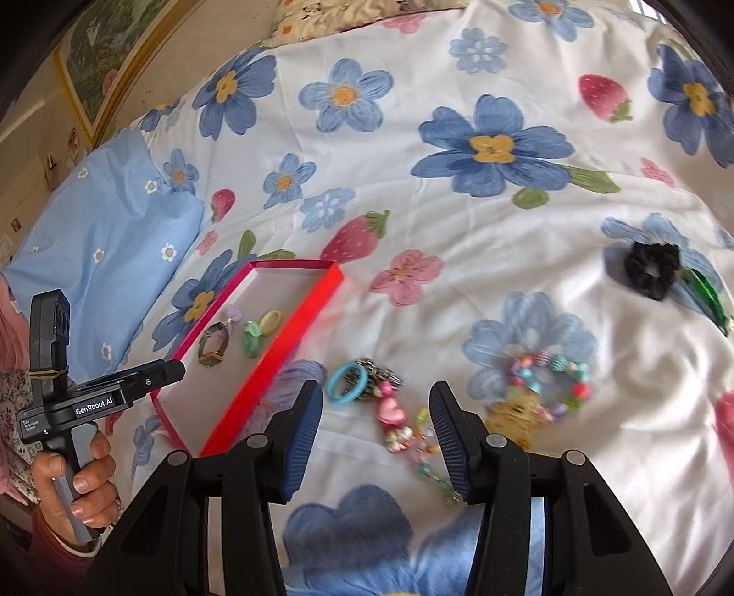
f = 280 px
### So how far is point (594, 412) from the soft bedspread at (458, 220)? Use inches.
10.3 inches

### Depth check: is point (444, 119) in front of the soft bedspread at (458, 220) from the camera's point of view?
no

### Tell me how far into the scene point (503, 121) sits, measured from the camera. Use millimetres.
381 millimetres

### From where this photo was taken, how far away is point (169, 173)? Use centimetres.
63.8 centimetres

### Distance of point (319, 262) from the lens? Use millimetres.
361 millimetres

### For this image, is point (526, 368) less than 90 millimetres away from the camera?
no

